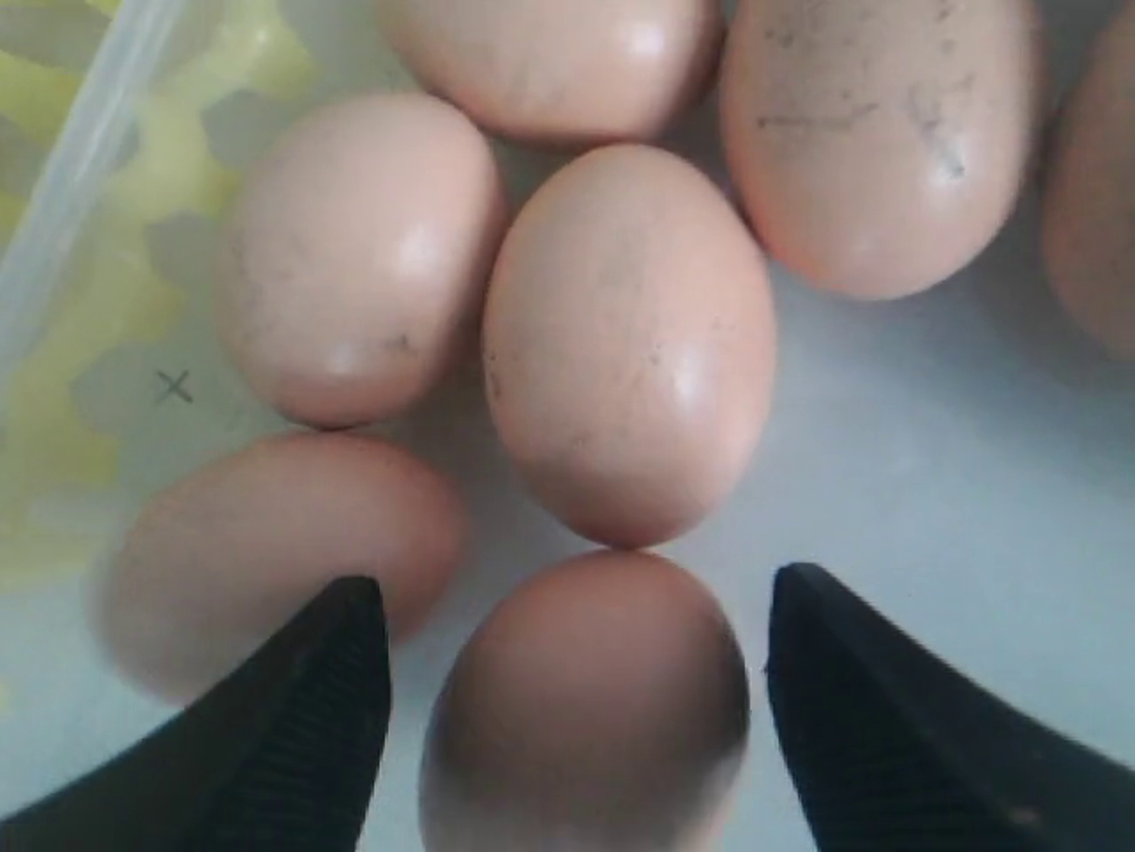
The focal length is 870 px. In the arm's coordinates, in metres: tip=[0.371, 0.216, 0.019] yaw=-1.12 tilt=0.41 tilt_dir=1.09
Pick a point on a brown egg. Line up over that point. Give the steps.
Brown egg: pixel (589, 732)
Spot straight below the gripper: (575, 636)
Error right in the image ≈ 0.005 m
Error up in the image ≈ -0.005 m
Image right, in the arm's axes = (cos(yaw), sin(yaw)) = (cos(-1.12), sin(-1.12)) = (0.436, -0.900)
Image up, in the arm's axes = (-sin(yaw), cos(yaw)) = (0.900, 0.436)
Move = error right × image right + error up × image up = 0.005 × (0.436, -0.900) + (-0.005) × (0.900, 0.436) = (-0.002, -0.007) m
Target = tip + move = (0.371, 0.216) + (-0.002, -0.007) = (0.369, 0.209) m
Distance to move = √((-0.002)² + (-0.007)²) = 0.007 m
Lined up to begin with (within 0.02 m)? 0.007 < 0.02, so yes
